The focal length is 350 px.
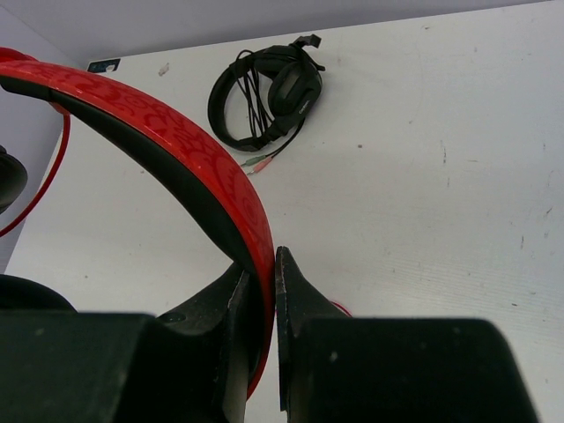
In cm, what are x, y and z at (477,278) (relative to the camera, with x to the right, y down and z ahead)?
(21.9, 7.0, 38.5)

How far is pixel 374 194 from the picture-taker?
461mm

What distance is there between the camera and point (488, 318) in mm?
369

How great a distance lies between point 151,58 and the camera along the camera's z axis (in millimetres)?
749

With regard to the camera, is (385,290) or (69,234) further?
(69,234)

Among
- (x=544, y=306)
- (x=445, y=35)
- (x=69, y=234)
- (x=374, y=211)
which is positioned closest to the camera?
(x=544, y=306)

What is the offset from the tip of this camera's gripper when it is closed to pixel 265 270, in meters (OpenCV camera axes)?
(0.001, 0.001, -0.038)

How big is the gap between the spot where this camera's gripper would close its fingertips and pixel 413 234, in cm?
32.4

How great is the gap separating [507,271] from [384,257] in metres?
0.132

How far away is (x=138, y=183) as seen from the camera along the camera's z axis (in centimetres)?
64.6

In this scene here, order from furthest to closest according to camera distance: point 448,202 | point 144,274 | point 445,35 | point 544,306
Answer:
point 144,274, point 445,35, point 448,202, point 544,306

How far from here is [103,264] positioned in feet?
2.027

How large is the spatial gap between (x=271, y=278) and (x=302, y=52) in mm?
463

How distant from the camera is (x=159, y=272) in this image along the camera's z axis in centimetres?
56.3

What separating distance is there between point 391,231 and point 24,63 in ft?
1.333

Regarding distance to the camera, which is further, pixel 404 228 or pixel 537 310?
pixel 404 228

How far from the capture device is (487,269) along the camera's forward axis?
38.3cm

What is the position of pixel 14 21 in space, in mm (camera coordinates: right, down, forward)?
(-568, -414, 726)

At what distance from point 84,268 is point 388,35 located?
2.162ft

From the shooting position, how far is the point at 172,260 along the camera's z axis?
56.1 centimetres

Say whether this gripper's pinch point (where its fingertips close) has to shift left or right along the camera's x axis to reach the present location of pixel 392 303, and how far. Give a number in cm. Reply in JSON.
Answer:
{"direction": "right", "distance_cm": 13.8}

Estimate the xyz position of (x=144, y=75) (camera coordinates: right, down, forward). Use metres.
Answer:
(-0.299, -0.305, 0.740)

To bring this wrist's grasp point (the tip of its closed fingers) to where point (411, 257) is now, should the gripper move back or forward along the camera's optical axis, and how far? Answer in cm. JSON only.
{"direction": "forward", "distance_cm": 26.9}

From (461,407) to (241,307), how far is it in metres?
0.070

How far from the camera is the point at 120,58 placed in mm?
796

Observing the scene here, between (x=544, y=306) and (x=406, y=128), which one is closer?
(x=544, y=306)

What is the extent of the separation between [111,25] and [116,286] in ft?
1.748
